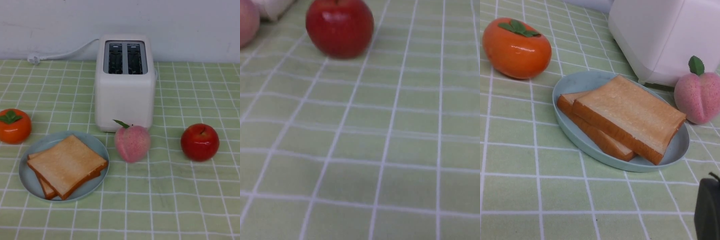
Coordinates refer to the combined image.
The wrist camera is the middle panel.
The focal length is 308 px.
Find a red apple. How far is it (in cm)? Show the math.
Position in the image: (339, 25)
Endpoints: (305, 26), (373, 26)
Apparent size = 373 - 305 = 68 px
True size ≈ 7.9 cm
Depth = focal length * true size / apparent size = 308 * 7.9 / 68 = 35.8 cm
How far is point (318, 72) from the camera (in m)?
0.37
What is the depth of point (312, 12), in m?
0.35
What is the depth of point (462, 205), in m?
0.23
